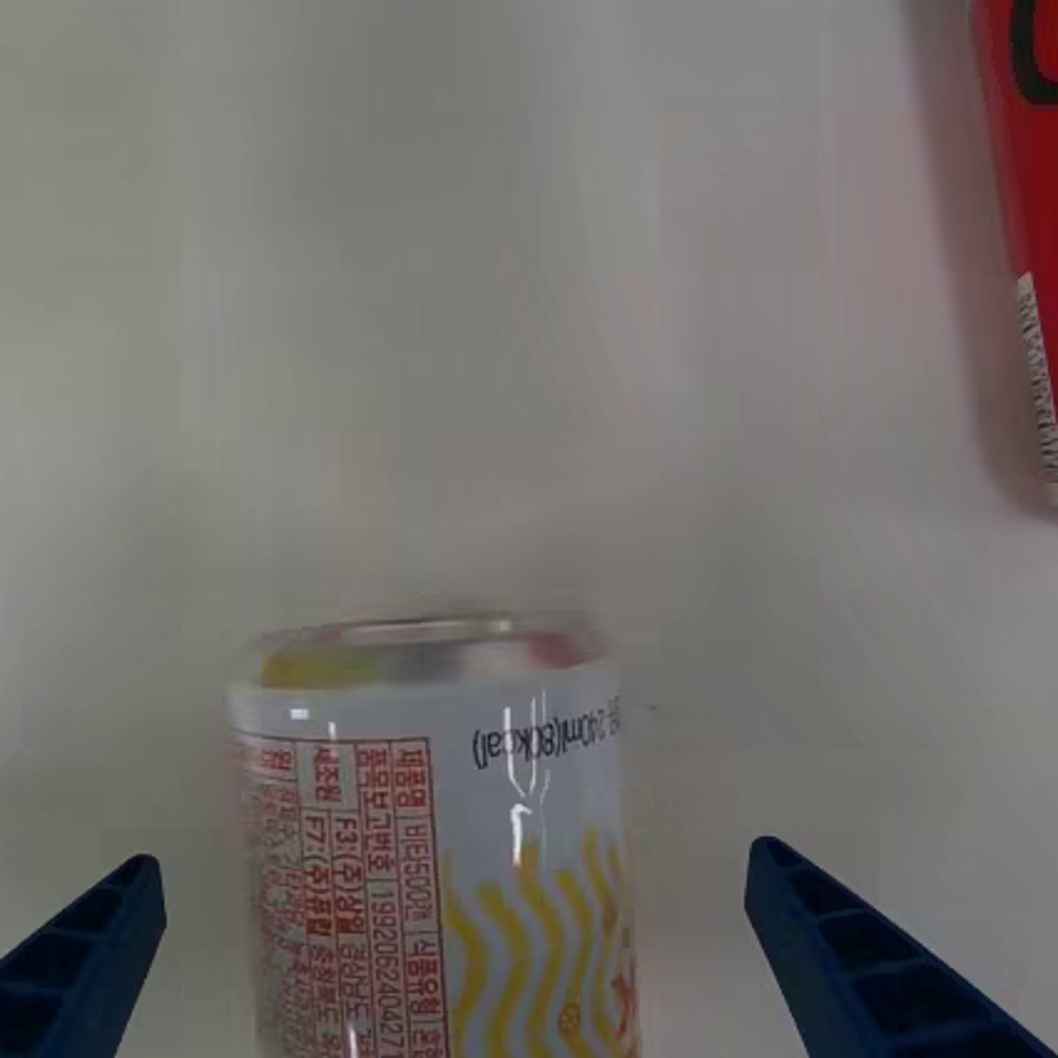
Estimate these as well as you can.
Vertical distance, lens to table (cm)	16.0
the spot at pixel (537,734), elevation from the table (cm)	4.8
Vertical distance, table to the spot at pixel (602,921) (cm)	4.2
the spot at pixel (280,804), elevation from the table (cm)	4.7
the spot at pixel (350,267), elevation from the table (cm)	0.0
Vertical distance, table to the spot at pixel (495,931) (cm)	5.1
